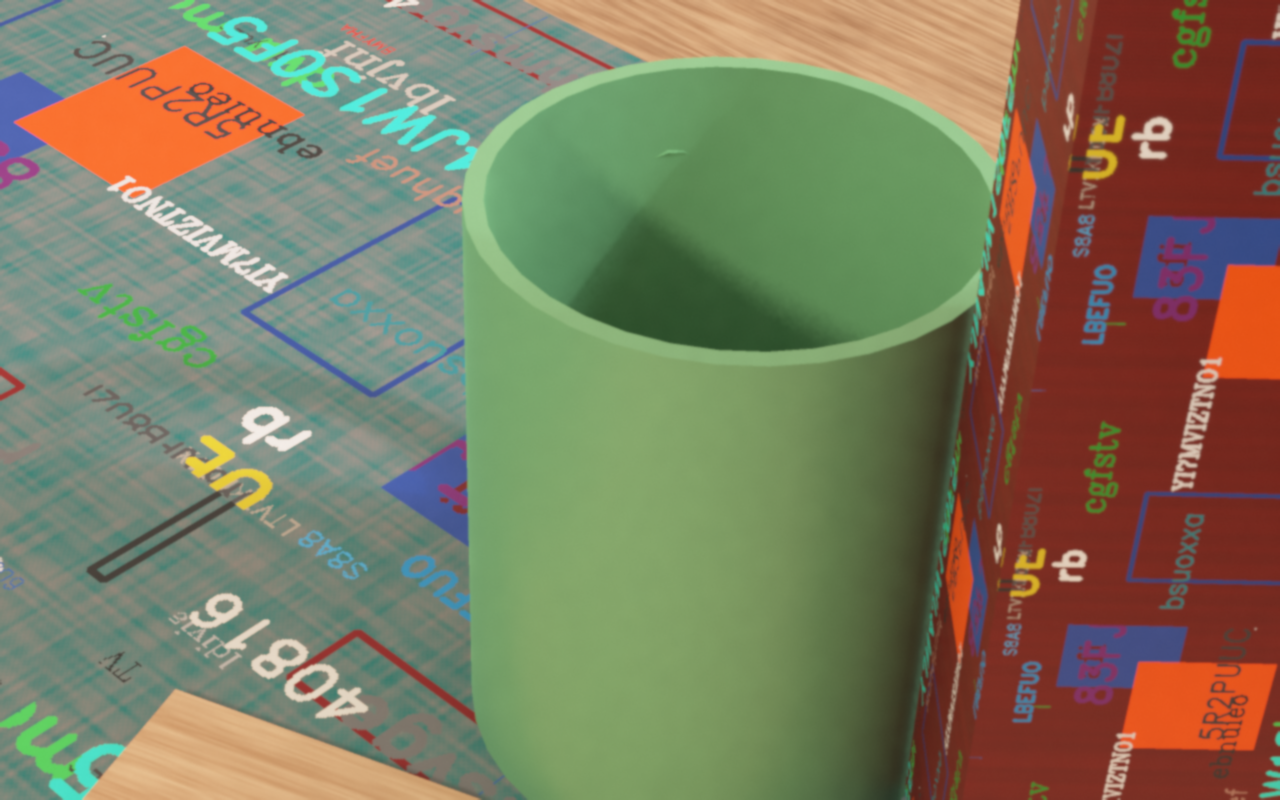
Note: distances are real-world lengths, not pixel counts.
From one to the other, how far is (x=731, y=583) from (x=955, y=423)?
0.124ft

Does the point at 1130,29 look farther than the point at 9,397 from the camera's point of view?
No

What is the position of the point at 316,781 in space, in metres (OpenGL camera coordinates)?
(-0.050, -0.059, -0.366)

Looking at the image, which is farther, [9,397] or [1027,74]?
[9,397]

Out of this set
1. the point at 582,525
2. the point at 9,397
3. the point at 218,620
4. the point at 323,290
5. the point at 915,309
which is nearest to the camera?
the point at 582,525

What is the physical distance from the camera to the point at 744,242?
1.236ft

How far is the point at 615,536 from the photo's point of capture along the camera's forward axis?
0.32 metres

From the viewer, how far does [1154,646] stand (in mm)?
295

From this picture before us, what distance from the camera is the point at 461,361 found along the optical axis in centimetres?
45.5

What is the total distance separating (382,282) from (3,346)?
75 millimetres

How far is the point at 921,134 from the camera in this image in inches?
13.73

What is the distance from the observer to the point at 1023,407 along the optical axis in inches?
10.80

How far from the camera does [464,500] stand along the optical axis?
423 millimetres

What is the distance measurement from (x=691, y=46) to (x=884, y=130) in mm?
1580

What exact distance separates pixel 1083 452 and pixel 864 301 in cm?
10.2

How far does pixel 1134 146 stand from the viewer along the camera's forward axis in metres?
0.25

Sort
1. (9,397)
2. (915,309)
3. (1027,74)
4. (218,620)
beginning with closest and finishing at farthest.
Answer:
(1027,74) < (915,309) < (218,620) < (9,397)

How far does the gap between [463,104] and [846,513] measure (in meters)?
0.24

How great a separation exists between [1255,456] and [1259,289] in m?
0.02

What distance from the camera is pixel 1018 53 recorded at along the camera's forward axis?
11.12 inches

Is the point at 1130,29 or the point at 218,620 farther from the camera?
the point at 218,620

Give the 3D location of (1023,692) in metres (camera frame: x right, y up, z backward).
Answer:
(0.049, -0.037, -0.300)

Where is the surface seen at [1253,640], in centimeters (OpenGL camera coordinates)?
(7.7, -3.0, -29.4)
